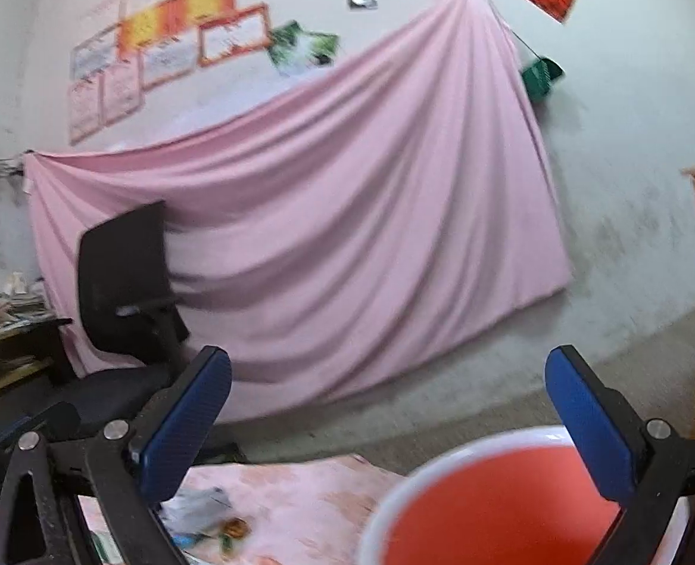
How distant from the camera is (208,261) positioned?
107.2 centimetres

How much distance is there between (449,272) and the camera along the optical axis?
1055 mm

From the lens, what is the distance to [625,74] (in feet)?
3.247

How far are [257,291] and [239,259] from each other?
0.110 m

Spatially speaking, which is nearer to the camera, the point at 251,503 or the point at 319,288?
the point at 251,503

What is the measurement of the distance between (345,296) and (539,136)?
791 millimetres

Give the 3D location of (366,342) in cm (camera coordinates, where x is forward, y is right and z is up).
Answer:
(107.8, 5.5, -17.8)

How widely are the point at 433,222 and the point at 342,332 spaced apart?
422 millimetres

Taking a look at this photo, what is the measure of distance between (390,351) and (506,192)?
609 millimetres

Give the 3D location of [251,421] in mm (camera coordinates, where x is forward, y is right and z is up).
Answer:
(1205, -348, -494)

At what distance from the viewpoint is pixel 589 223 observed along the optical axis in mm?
1082

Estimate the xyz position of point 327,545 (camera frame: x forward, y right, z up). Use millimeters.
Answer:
(254, -24, -226)

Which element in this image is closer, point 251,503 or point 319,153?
point 251,503

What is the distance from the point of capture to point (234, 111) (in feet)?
3.502

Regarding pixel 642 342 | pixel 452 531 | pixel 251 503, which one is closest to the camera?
pixel 452 531

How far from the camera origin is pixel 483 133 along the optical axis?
999 mm

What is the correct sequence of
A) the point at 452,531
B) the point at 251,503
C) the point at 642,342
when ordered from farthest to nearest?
the point at 642,342
the point at 251,503
the point at 452,531

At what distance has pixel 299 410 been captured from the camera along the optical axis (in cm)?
119.3

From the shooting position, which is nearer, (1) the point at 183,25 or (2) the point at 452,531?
(2) the point at 452,531

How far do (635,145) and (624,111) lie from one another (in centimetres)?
14.8

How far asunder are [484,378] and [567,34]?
1.363 metres

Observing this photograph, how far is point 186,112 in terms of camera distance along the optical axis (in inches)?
42.14

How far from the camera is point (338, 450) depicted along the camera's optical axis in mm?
1192
